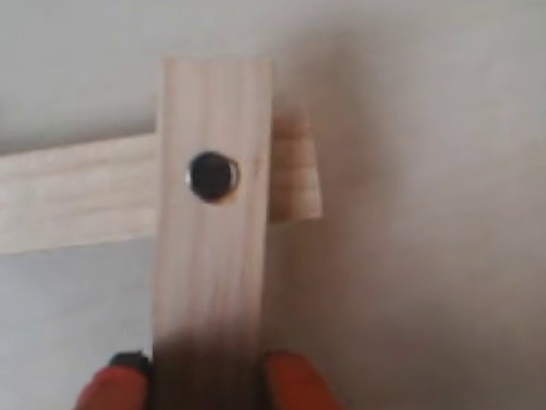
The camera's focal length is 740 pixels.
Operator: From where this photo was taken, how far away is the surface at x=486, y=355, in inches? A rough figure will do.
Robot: Its depth is about 5 inches.
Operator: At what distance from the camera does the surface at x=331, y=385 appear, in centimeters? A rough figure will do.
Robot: I'd estimate 14 centimeters.
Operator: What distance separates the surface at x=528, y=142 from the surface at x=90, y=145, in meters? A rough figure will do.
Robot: The distance is about 0.08 meters.
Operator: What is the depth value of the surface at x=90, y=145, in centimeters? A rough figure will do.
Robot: About 12 centimeters from the camera.
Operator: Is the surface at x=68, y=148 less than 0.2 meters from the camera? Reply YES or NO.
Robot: YES
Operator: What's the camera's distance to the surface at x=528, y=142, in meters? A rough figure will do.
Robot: Close to 0.13 meters.
